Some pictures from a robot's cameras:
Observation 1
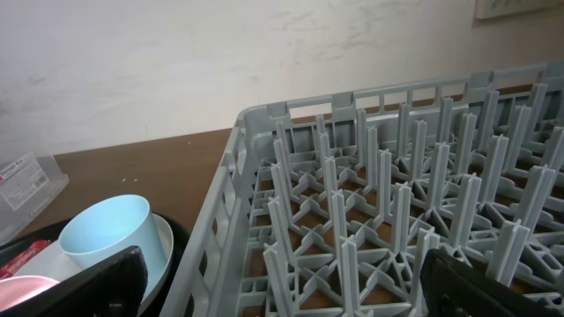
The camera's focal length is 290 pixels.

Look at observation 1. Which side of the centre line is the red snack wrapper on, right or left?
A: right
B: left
B
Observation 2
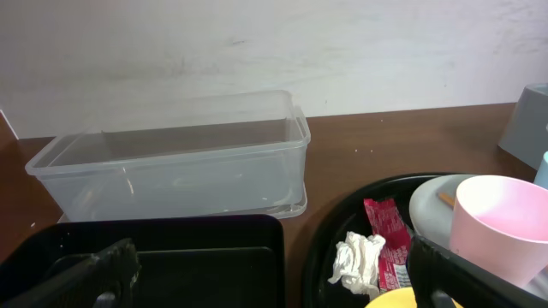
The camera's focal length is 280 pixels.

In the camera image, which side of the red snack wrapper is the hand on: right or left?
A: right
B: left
B
